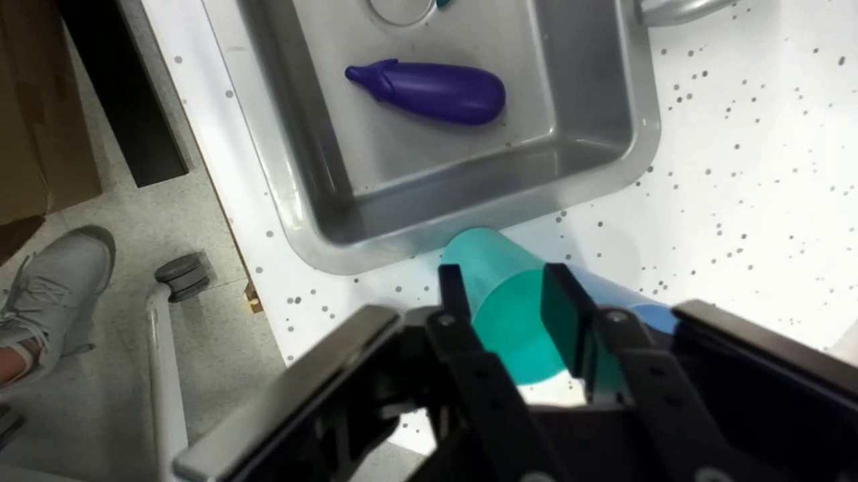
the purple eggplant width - 0.03 meters
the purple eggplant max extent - 0.08 meters
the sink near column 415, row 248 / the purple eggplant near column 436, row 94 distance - 0.09 meters
